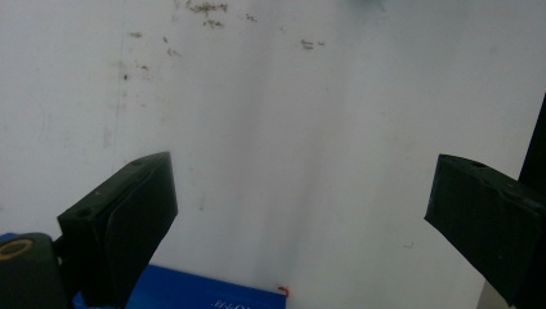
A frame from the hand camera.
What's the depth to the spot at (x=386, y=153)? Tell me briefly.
It's roughly 200 mm from the lens.
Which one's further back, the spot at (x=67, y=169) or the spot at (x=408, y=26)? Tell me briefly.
The spot at (x=67, y=169) is deeper.
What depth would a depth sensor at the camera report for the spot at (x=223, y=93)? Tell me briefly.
I'd say 205 mm.
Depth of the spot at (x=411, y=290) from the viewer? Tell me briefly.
The depth is 212 mm.
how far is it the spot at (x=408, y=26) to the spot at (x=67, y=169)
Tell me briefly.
Around 279 mm, point to point.
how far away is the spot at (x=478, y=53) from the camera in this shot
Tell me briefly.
186 mm from the camera.
